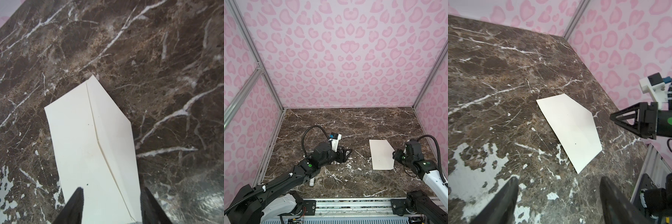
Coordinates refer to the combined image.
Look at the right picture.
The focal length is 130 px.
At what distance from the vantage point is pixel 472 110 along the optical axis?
0.869ft

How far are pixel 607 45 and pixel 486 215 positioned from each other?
0.751 metres

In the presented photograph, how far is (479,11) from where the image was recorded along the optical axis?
432mm

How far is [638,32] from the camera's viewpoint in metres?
0.561

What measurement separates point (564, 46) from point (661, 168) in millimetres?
711

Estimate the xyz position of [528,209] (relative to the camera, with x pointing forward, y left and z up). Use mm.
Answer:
(229, 57, -167)

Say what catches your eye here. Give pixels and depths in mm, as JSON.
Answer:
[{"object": "envelope", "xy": [570, 128], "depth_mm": 385}]

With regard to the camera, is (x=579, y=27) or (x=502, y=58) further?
(x=579, y=27)

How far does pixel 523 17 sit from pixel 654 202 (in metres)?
0.767

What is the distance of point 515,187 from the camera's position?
0.288 feet

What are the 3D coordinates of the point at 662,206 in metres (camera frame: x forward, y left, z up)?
(0.330, -0.267, -0.231)

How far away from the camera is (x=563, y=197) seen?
27.2 centimetres

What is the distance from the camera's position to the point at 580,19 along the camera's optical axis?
2.309 ft

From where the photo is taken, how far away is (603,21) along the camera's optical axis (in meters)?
0.635

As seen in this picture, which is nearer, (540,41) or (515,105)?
(515,105)

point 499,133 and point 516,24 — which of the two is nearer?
point 499,133

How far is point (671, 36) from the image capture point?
1.629 feet

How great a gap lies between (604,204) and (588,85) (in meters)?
0.540
